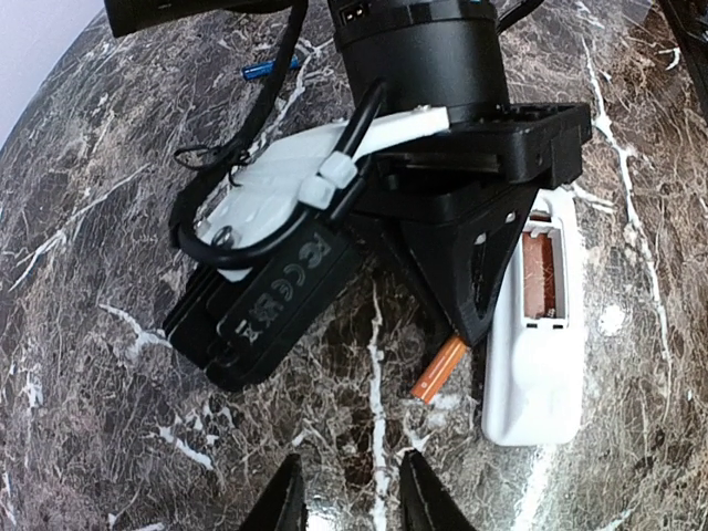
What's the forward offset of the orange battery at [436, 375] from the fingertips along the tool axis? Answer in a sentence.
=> Measured along the approach axis, the fingertips are short of the orange battery at [436, 375] by 6.6 centimeters.
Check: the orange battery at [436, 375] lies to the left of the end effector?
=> no
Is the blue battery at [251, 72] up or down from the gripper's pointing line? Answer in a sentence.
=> In the end effector's frame, the vertical direction toward the blue battery at [251, 72] is up.
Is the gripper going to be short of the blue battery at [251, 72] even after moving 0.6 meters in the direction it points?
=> no
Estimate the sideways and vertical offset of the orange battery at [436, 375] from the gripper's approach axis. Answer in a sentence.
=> To line the gripper up with the orange battery at [436, 375] in its own frame, it should move 3.8 centimeters to the right and 2.3 centimeters down.
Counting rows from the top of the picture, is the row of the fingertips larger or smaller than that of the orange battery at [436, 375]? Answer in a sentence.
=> The row number is larger for the fingertips.
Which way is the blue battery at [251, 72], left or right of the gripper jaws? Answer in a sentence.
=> Horizontally, the blue battery at [251, 72] is offset from the gripper to the left.
